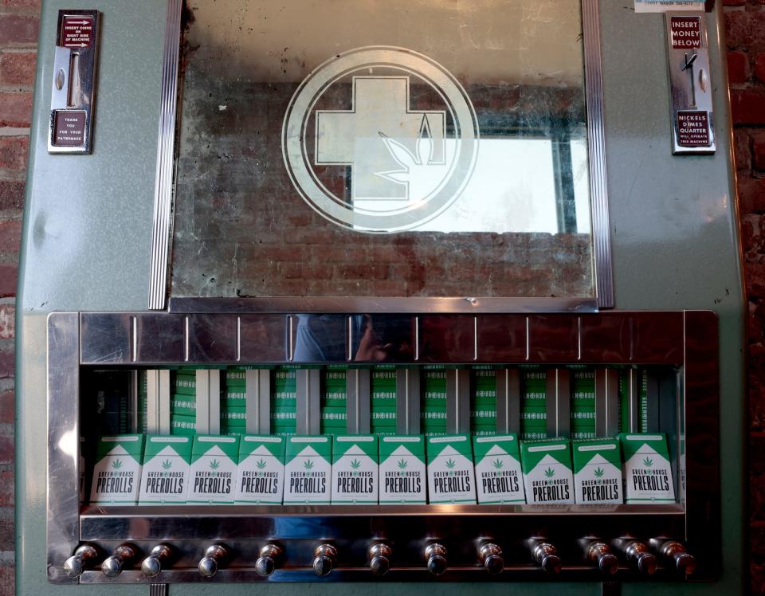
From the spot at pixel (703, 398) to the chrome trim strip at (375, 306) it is 40 centimetres.
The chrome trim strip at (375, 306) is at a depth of 93 centimetres.
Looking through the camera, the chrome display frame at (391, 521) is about 92 centimetres away.
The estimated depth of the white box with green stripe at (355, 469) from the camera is 94 centimetres.
